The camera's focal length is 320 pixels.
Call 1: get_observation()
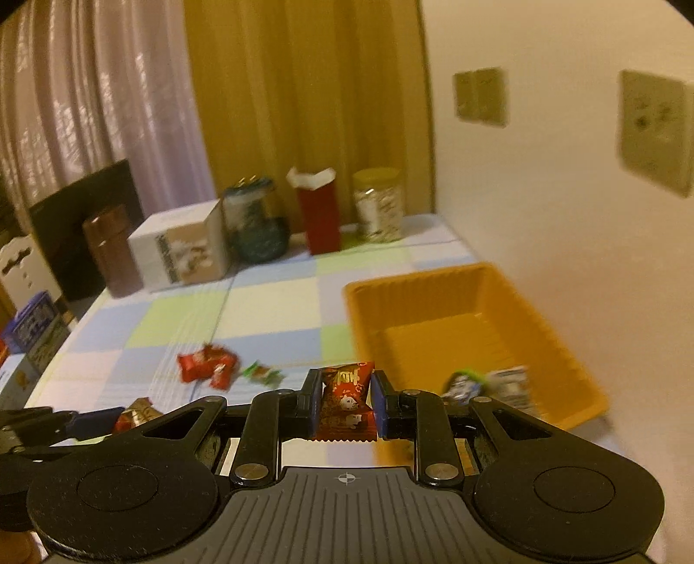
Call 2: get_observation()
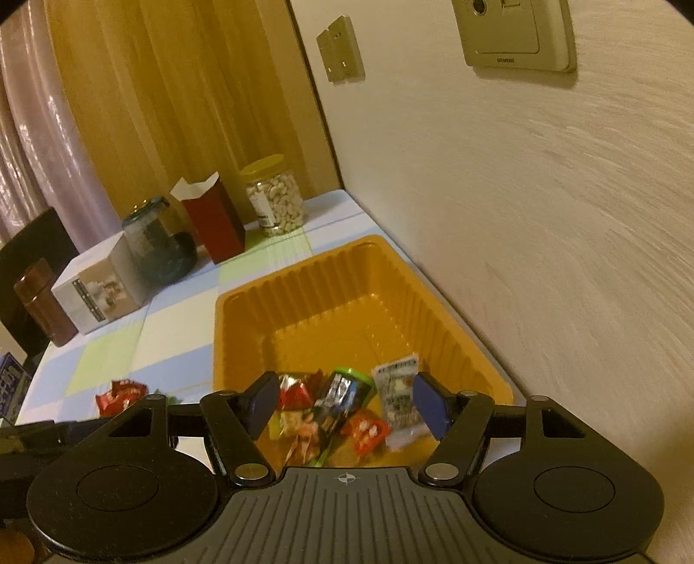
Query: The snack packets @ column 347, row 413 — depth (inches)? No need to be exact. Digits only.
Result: 11
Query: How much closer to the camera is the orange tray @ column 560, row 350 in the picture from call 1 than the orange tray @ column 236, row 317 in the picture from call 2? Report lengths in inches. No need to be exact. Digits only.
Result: 4
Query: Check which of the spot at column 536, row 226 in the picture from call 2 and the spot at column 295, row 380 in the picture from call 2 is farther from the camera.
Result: spot at column 295, row 380 in the picture from call 2
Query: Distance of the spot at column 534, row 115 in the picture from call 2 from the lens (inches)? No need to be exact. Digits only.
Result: 5
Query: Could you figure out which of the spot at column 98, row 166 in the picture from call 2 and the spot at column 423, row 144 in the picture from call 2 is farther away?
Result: spot at column 98, row 166 in the picture from call 2
